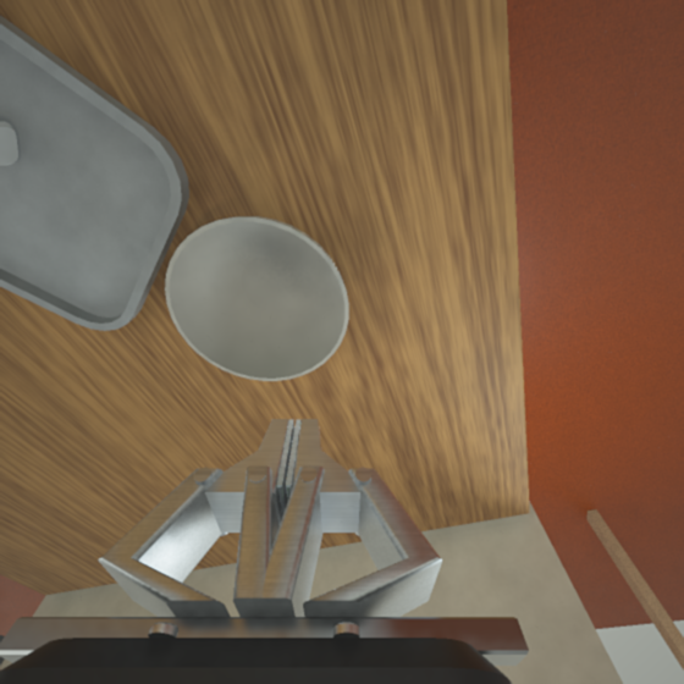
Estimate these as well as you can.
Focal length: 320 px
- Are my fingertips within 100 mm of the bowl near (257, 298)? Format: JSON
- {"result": false}
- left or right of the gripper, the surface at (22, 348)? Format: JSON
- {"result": "left"}
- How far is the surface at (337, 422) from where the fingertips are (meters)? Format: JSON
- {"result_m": 0.293}
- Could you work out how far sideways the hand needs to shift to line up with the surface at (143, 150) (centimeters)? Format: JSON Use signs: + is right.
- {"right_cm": -13.3}
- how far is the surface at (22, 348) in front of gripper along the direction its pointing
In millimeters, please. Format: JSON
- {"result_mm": 205}
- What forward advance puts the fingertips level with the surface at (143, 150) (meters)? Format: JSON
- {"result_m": 0.199}
